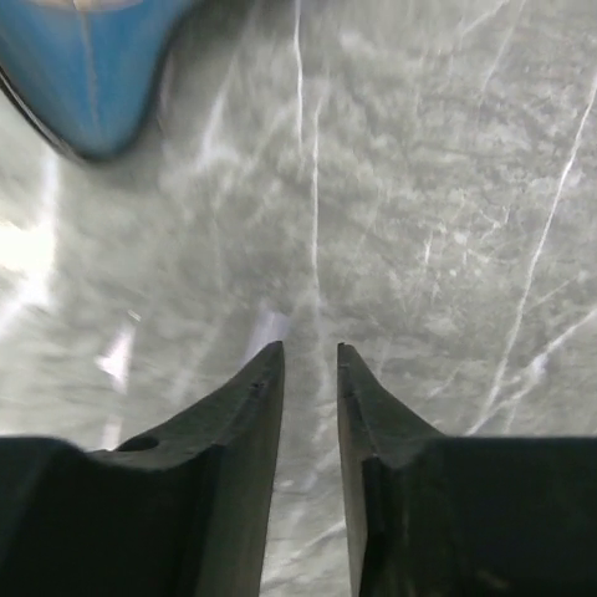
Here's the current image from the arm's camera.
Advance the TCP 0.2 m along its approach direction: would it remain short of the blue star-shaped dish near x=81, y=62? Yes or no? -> No
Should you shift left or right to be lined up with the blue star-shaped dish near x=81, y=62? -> left
